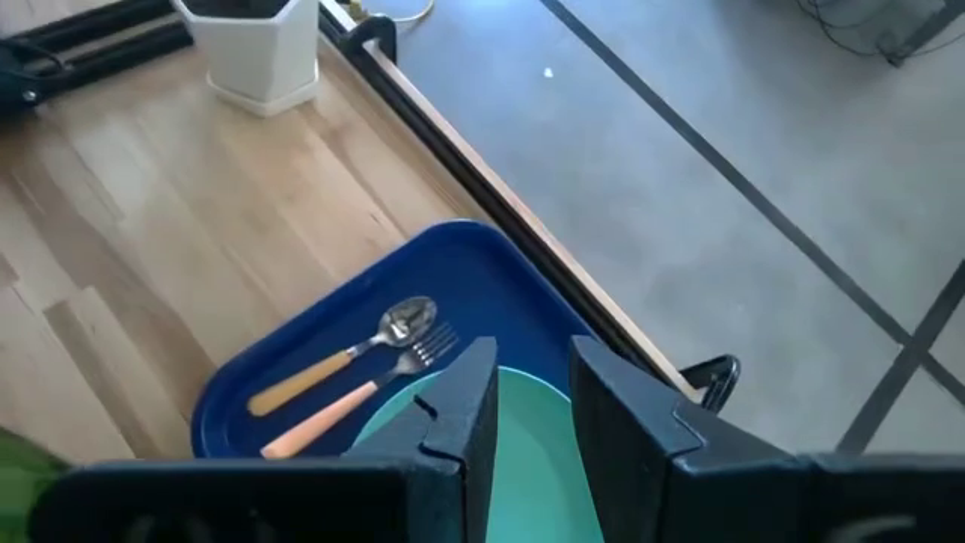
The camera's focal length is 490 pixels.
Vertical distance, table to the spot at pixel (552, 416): 2.2cm
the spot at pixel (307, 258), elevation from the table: 0.0cm
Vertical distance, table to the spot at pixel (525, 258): 1.9cm
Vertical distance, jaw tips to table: 38.9cm
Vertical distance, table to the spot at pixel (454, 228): 1.7cm
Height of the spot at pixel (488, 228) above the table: 2.1cm
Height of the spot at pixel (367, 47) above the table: 1.7cm
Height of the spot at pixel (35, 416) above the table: 0.0cm
